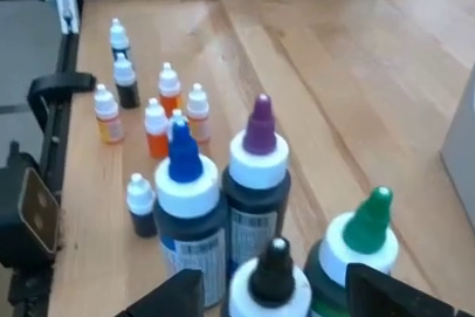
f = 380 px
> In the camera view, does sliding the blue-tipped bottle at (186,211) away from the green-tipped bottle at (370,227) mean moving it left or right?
left
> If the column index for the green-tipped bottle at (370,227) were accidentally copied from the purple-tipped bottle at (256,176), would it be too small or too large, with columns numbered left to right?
too small
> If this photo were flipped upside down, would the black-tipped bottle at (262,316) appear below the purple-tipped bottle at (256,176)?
no
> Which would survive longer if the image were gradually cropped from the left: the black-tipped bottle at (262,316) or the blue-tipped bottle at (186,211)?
the black-tipped bottle
